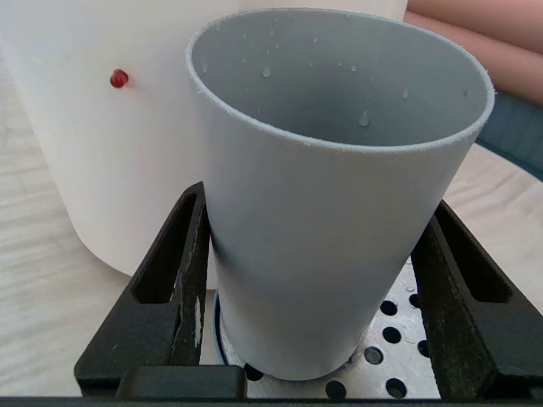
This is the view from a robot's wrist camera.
Question: Which is nearer to the camera, would you say: the cup at [328, 198] or the spot at [123, 56]?
Answer: the cup at [328, 198]

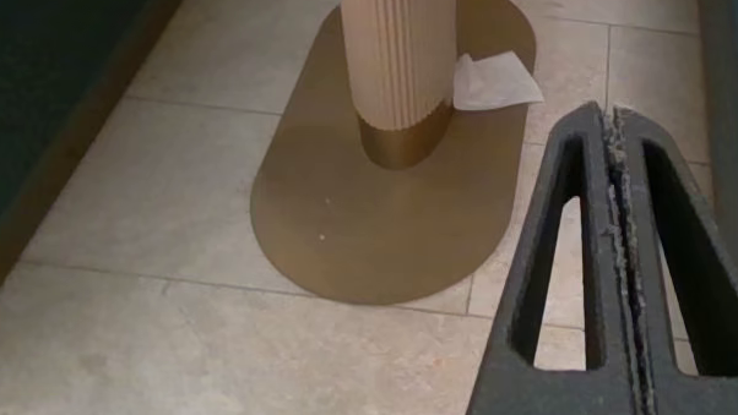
Question: Which is nearer to the camera, would you say: the table pedestal at [395, 55] or the tissue at [492, 82]?
Answer: the table pedestal

